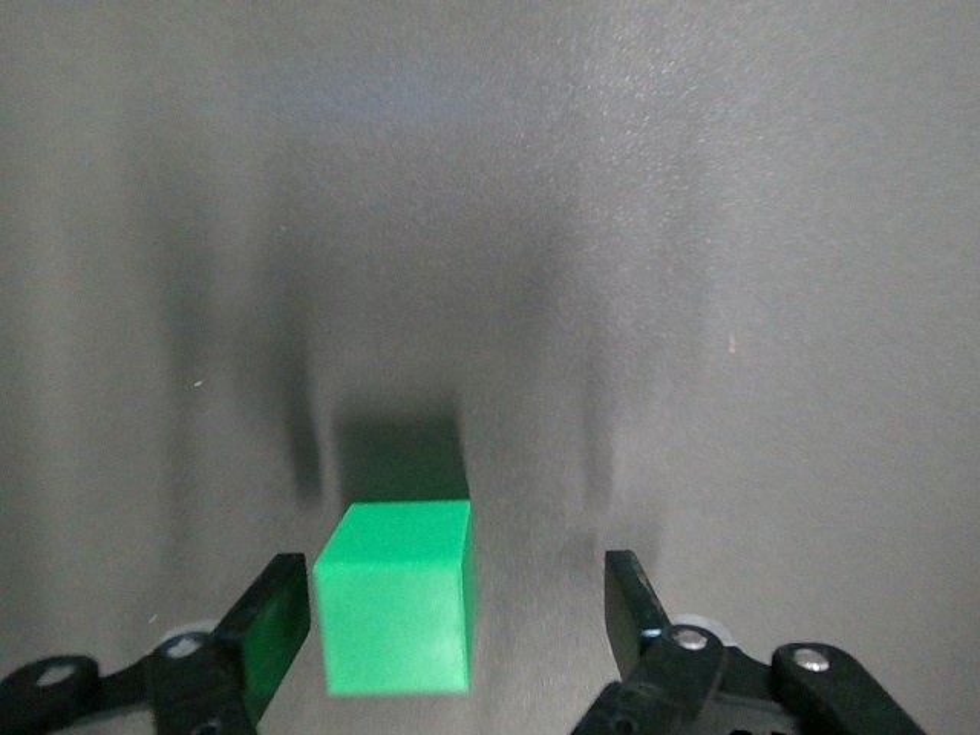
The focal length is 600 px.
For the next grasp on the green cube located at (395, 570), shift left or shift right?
Left.
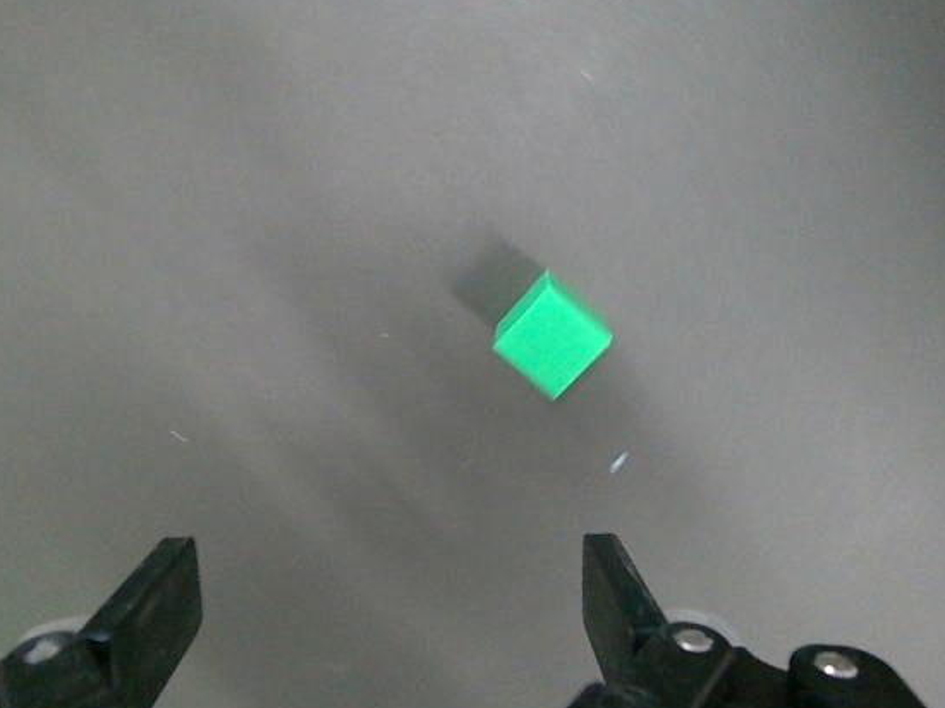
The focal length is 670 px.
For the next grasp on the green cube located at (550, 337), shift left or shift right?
Right.
